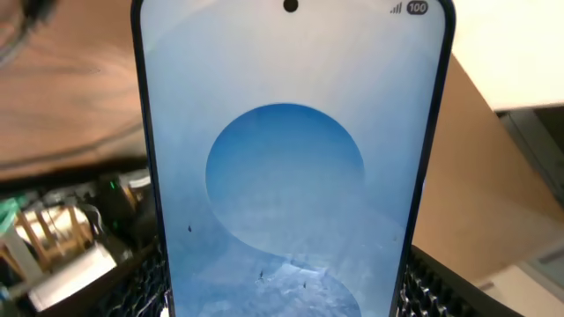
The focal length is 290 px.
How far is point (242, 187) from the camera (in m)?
0.079
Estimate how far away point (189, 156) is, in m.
0.077
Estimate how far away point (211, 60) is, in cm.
6.8
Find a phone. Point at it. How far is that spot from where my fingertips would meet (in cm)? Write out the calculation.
Where the fingertips would meet: pixel (281, 260), depth ~ 9.5 cm
Phone: pixel (291, 84), depth ~ 6.9 cm
Ahead = object depth - fingertip depth = 6.9 - 9.5 = -2.6 cm
Right of the fingertips ~ 0.3 cm
Down from the fingertips ~ -5.2 cm
Distance = sqrt(ahead**2 + right**2 + down**2) = sqrt((-2.6)**2 + 0.3**2 + (-5.2)**2) = 5.8 cm
